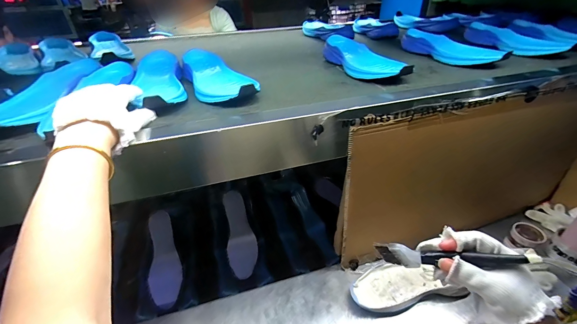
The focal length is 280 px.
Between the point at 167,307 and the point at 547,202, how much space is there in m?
1.122

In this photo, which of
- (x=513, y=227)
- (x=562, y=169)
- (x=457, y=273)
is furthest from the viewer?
(x=562, y=169)

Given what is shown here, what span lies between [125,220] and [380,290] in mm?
729

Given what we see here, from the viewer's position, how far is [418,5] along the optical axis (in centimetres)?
124.9

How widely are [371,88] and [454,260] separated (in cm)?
35.0

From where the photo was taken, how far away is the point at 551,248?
69.9 centimetres

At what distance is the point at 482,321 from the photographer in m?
0.297

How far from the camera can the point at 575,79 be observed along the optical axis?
614 mm

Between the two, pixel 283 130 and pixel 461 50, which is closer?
pixel 461 50

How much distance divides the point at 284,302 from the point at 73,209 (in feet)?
1.642

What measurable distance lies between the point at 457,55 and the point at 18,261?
0.814 meters

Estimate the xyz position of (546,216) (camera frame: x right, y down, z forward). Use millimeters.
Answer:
(735, 156, 794)

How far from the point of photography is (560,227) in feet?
2.492

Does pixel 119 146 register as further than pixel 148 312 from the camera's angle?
No

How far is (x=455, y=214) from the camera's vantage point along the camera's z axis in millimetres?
882

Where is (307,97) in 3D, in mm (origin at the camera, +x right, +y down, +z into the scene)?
(35, -118, 511)

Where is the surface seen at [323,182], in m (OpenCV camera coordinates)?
(0.116, 0.067, 0.936)

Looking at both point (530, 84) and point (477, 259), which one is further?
point (530, 84)

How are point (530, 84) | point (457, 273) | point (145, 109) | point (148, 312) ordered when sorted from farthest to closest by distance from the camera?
point (148, 312), point (530, 84), point (145, 109), point (457, 273)

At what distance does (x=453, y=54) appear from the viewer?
25.94 inches

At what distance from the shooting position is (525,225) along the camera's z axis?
28.06 inches

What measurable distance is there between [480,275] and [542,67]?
62.9cm

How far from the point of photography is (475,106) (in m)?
0.533
